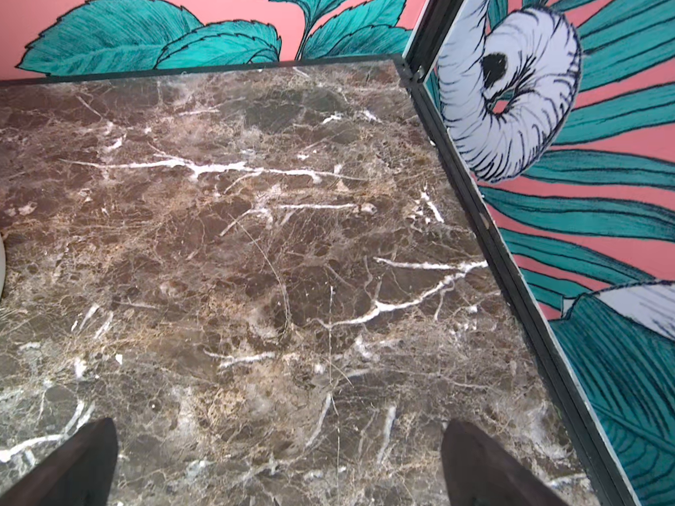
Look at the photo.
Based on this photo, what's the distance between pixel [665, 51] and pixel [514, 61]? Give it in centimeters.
They're about 13.7 centimetres apart.
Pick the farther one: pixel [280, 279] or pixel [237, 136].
The more distant is pixel [237, 136].
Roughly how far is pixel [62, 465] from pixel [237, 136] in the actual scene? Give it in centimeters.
It comes to 35.7 centimetres.
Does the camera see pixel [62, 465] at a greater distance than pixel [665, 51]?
No.
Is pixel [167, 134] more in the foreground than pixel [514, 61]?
Yes.
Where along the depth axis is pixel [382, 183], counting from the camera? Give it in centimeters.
It's about 39.0 centimetres away.
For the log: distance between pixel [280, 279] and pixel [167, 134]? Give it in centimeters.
Approximately 20.7 centimetres.
